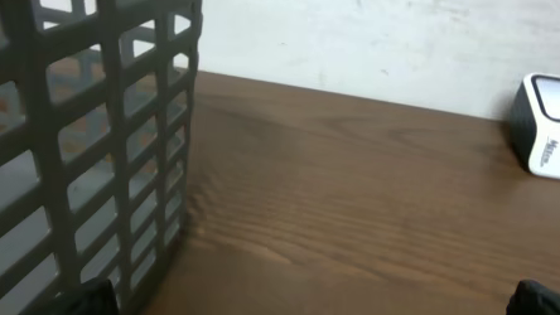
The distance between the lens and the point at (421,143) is 51 centimetres.
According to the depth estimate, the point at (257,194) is 39 centimetres from the camera.
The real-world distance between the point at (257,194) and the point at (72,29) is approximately 28 centimetres.
